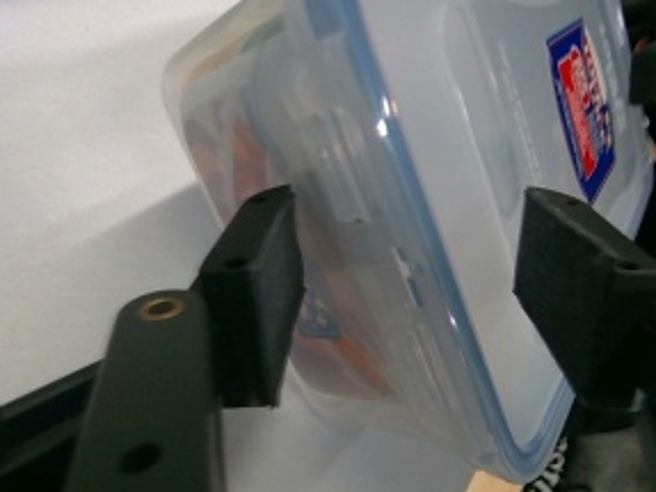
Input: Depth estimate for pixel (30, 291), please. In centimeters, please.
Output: 13.4 cm
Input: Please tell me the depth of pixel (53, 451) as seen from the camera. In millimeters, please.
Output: 68 mm
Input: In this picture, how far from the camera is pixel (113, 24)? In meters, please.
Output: 0.188 m
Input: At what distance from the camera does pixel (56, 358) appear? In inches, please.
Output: 5.1 in
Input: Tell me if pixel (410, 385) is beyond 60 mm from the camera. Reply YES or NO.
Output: YES
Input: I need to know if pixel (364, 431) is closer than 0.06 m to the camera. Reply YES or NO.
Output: NO
